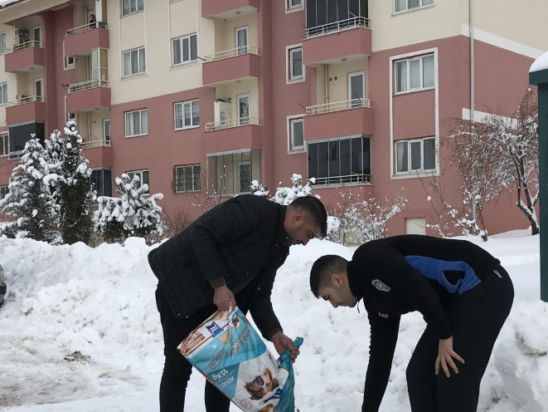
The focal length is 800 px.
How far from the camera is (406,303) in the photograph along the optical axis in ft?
13.4

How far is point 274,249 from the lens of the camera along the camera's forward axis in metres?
4.55

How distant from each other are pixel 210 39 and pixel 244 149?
554cm

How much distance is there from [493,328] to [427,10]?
23766mm

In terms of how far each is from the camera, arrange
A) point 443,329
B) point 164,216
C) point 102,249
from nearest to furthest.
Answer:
1. point 443,329
2. point 102,249
3. point 164,216

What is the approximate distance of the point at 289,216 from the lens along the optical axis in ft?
14.5

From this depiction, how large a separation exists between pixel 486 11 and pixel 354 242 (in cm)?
1109

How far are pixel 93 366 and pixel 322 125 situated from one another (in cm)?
2117

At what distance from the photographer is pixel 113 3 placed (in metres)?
38.4

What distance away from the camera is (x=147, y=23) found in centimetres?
3671

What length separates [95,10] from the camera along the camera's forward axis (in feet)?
129

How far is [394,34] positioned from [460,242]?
24.2 m

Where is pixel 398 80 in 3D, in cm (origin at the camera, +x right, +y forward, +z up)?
(417, 2735, 418)

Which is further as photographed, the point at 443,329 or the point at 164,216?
the point at 164,216

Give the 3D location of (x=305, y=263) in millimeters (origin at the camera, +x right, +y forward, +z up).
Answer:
(362, 9190, -665)

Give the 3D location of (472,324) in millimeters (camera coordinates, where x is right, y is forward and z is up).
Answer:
(1028, 4123, -613)

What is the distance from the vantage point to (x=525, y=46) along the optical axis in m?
28.8

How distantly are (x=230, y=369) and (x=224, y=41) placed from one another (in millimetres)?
30642

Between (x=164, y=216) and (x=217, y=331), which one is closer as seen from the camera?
(x=217, y=331)

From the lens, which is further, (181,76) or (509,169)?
(181,76)

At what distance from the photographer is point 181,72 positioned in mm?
35184

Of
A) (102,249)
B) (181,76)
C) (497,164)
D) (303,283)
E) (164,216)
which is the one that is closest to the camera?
(303,283)

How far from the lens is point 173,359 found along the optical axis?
467cm
